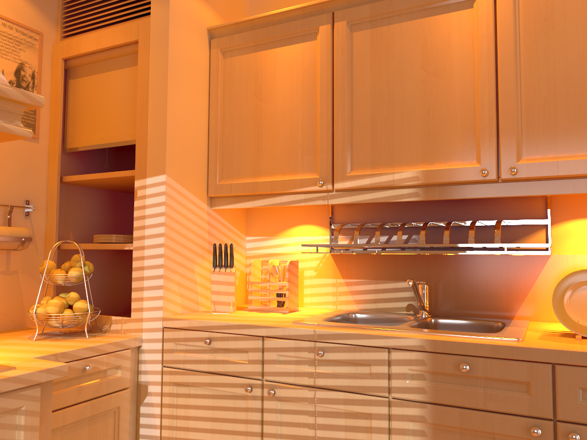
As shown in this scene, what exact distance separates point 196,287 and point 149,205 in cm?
40

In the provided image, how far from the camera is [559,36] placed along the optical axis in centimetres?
165

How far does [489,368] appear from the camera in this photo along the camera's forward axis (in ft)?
4.68

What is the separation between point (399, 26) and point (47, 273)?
5.40 feet

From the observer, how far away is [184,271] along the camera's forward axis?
210cm

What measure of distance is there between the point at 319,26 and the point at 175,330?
1.32 meters

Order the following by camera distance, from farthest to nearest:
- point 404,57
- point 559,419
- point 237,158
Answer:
1. point 237,158
2. point 404,57
3. point 559,419

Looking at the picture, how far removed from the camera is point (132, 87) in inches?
87.2

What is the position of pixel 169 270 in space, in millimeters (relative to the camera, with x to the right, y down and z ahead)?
(-491, 201, 2013)

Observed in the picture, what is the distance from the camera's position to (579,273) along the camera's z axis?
1.57 meters

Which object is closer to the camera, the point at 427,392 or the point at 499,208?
the point at 427,392

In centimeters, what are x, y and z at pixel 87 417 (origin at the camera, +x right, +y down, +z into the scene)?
(-72, 69, 178)

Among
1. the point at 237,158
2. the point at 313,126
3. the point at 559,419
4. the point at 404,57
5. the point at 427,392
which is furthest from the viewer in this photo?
the point at 237,158

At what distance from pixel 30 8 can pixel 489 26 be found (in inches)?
76.5

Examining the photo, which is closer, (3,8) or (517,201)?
(517,201)

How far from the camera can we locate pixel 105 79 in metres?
2.29

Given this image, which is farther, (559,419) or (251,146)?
(251,146)

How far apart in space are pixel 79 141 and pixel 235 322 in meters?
1.18

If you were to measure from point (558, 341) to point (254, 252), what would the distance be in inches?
55.9

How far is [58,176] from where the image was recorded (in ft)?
7.57

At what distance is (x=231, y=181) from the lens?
219 cm

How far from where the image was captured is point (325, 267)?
232 centimetres

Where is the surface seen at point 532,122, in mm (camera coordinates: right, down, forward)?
(786, -321, 1669)
